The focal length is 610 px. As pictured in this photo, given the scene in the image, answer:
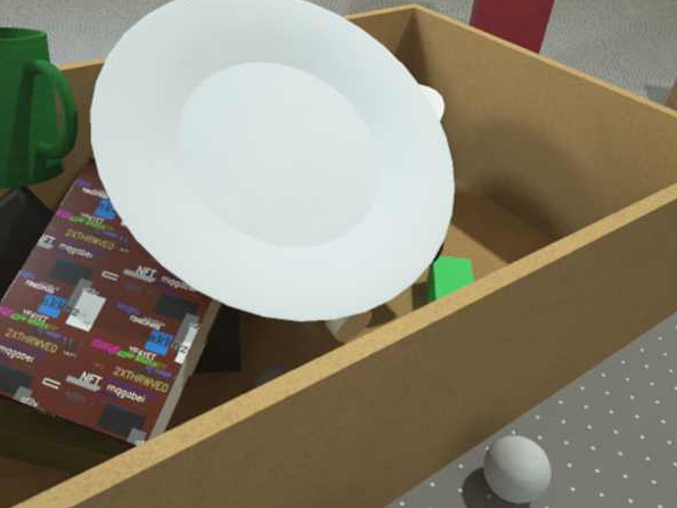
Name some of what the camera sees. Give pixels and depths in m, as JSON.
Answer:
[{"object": "plate", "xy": [271, 155], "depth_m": 0.429}, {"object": "book", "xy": [94, 326], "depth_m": 0.372}]

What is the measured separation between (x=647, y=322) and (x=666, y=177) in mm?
127

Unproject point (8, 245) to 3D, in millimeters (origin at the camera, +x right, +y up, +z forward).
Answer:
(-230, 6, 418)

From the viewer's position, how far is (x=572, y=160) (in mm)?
610

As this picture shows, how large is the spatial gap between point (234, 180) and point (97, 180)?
0.322 feet

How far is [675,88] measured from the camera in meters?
2.271

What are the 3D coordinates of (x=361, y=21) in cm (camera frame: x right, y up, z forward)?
(2.5, 25.4, 67.4)

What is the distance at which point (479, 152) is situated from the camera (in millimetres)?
703

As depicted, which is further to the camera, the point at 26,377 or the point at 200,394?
the point at 200,394

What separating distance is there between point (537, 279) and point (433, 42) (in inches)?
17.15

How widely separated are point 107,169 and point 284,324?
0.218 meters

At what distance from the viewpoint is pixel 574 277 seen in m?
0.384

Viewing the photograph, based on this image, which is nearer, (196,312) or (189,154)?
(196,312)

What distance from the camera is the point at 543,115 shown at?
620 millimetres

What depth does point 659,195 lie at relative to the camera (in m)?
0.417

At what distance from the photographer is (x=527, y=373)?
42.9 cm

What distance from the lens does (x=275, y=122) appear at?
17.36 inches
